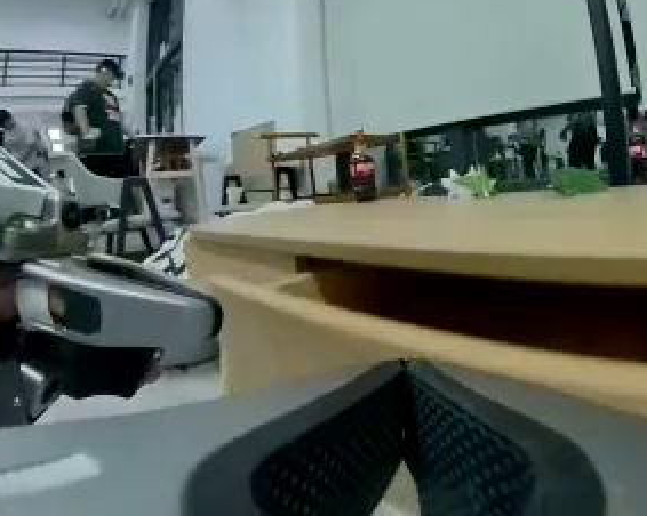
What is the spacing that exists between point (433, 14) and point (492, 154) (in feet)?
2.454

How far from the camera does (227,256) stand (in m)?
0.504

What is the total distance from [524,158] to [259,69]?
187.3cm

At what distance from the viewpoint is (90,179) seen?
56.99 inches

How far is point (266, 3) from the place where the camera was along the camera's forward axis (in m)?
2.053

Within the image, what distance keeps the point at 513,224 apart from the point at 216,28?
3.351 metres

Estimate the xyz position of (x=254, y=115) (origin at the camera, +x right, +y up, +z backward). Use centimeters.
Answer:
(-52.1, 99.6, -237.6)

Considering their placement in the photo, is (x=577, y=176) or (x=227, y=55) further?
(x=227, y=55)

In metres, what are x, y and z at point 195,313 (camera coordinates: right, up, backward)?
(-0.064, -0.029, -0.177)

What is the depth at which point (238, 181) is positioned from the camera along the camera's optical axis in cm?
202.7

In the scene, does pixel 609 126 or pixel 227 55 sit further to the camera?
pixel 227 55

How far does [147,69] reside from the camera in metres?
5.900

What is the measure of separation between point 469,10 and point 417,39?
1.035 ft

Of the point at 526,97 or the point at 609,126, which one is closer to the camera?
the point at 609,126

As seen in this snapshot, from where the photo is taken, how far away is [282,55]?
200.0cm

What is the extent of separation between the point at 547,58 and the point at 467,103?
1.329 ft

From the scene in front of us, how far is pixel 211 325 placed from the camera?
0.181 m

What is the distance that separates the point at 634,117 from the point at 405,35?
1157mm

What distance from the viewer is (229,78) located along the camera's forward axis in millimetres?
2611

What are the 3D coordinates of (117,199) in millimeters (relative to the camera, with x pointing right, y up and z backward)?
(-924, 224, -1492)

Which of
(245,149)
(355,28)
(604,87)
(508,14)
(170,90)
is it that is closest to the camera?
(604,87)

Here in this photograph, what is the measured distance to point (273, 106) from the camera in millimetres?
2174

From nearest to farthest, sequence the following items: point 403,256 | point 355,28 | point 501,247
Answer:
point 501,247, point 403,256, point 355,28
